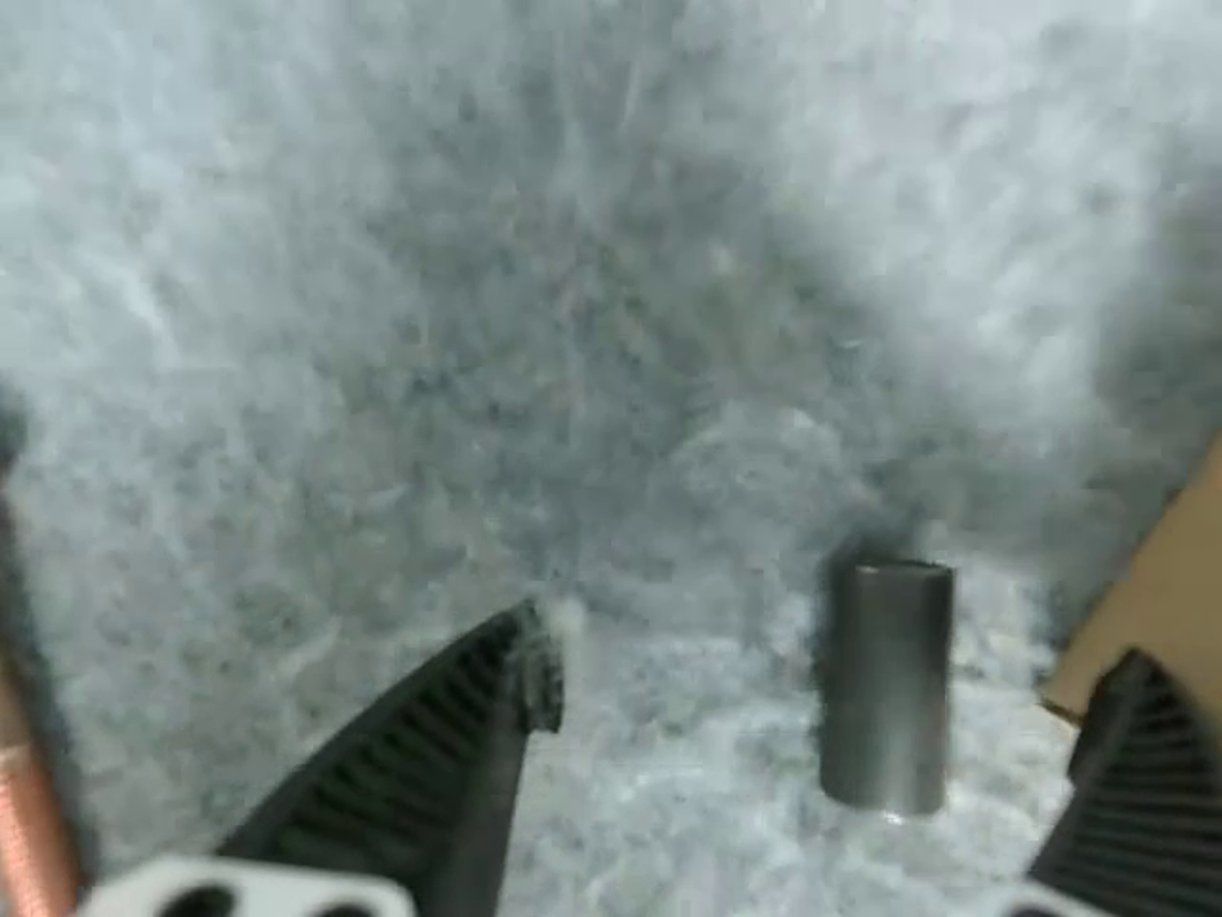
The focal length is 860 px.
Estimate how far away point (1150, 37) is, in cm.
15.0
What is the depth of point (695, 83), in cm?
14.2
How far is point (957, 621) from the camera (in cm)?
14.4
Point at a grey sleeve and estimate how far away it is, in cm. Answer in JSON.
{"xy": [888, 677], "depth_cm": 13.2}
